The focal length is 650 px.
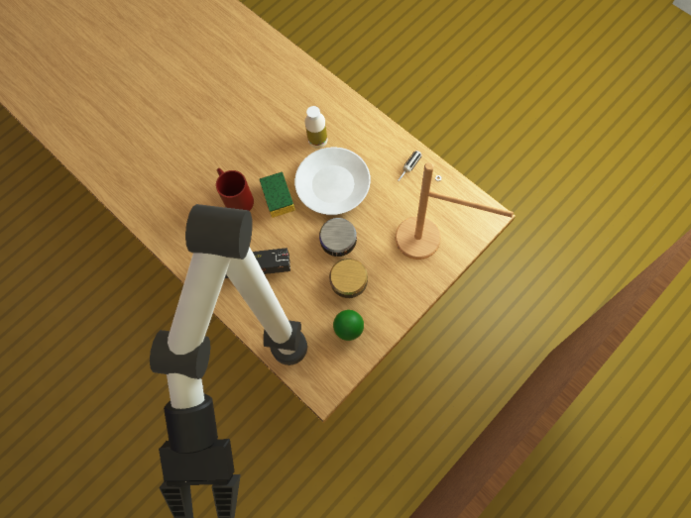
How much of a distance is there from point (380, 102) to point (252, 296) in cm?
154.0

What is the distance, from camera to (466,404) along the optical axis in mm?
1974

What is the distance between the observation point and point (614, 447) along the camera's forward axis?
6.272ft

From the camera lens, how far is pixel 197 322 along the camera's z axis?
847 mm

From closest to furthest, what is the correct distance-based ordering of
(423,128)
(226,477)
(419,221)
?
(226,477) → (419,221) → (423,128)

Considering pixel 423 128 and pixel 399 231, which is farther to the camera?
pixel 423 128

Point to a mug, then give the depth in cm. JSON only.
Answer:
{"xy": [232, 187], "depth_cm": 154.6}

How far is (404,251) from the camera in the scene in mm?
1480

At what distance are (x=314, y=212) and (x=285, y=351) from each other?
0.357 m

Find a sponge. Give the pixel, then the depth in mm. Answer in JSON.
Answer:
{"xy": [277, 194], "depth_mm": 1514}

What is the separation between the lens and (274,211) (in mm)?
1509

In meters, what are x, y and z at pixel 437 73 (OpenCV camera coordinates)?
(0.340, -0.683, 2.395)

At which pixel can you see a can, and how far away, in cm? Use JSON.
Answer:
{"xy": [338, 237], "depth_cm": 147.6}

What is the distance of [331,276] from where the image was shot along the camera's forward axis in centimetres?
144.4

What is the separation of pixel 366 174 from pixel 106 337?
3.553ft

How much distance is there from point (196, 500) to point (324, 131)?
1.139 meters

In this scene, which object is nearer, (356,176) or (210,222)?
(210,222)

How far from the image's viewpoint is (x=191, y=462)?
36.36 inches

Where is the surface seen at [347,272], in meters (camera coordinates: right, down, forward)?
(0.004, 0.030, 1.445)

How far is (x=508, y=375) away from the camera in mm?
1998
